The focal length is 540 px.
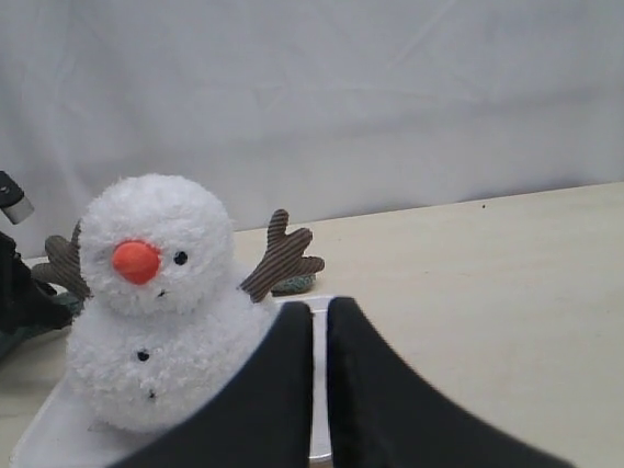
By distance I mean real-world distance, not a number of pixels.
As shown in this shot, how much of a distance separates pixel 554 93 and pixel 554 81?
0.047ft

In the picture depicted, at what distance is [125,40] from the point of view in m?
0.622

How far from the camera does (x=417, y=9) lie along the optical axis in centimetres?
60.1

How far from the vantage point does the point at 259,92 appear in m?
0.648

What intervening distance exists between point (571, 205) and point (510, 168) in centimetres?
8.4

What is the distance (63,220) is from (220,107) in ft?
0.912

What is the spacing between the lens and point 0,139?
68.1 cm

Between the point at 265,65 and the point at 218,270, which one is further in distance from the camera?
the point at 265,65

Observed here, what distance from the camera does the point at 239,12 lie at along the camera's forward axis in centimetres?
60.6

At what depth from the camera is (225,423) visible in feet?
0.227

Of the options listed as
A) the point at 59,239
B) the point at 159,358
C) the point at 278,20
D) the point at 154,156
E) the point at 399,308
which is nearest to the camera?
the point at 159,358

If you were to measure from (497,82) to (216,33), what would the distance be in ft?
1.092

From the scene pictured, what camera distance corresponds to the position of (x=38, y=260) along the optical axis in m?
0.743

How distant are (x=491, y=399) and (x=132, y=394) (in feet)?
0.819

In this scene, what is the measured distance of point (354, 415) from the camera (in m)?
0.073

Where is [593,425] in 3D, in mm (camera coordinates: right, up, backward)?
(182, -124, -364)

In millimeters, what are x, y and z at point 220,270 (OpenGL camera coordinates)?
(-62, -25, -367)

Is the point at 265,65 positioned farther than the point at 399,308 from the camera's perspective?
Yes

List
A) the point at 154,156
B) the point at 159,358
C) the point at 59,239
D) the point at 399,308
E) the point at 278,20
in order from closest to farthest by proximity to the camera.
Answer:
the point at 159,358
the point at 59,239
the point at 399,308
the point at 278,20
the point at 154,156

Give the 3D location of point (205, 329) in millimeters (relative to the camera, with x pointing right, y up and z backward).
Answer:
(-72, -64, -365)

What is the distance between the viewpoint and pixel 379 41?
61.8cm

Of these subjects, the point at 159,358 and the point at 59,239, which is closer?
the point at 159,358

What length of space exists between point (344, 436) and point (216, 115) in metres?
0.615
